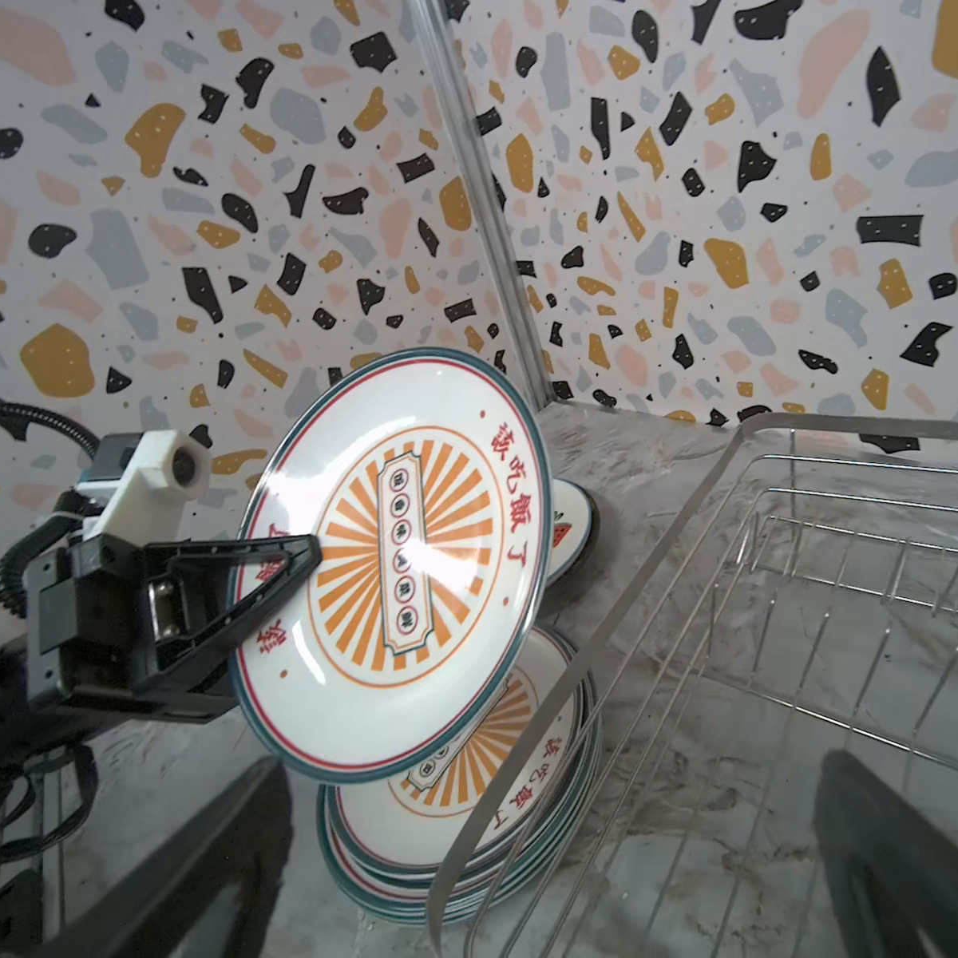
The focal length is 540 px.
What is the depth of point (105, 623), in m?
0.229
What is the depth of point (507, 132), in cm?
72.2
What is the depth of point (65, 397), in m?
0.546
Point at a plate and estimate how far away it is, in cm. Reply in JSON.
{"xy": [404, 470], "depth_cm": 26.0}
